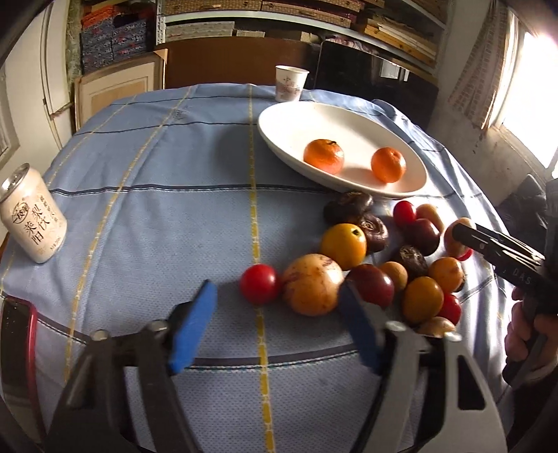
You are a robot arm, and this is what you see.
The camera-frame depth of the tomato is thirteen centimetres.
